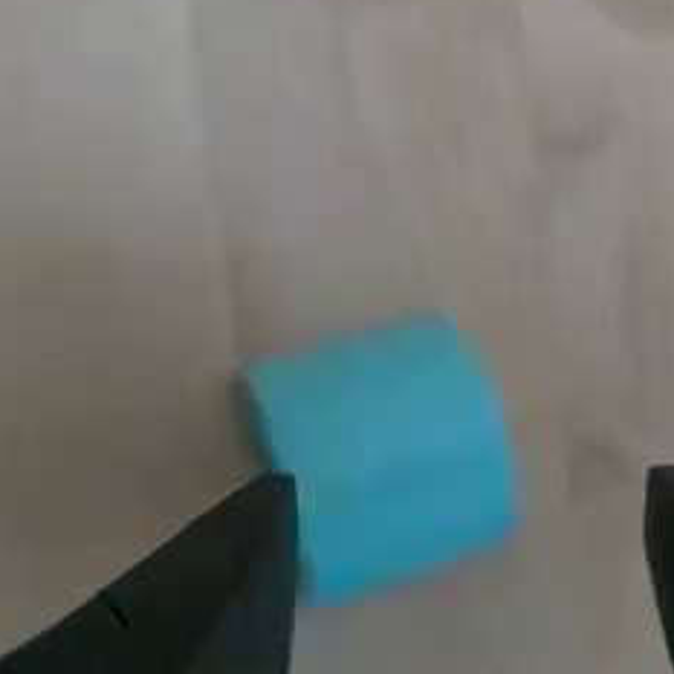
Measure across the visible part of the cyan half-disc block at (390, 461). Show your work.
Real size ≈ 3.4 cm
Edge pixels: (352, 333), (423, 571)
Apparent size = √((423 - 352)² + (571 - 333)²) = 248 px
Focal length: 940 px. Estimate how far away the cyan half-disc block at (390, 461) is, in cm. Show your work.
Distance from the camera = focal length · real size / apparent size = 940 · 3.4 / 248 = 12.9 cm
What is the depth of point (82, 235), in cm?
12.5
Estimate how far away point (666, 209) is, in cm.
14.8
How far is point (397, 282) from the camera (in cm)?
13.7
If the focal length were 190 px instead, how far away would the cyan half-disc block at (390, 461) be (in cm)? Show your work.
Distance from the camera = focal length · real size / apparent size = 190 · 3.4 / 248 = 2.6 cm
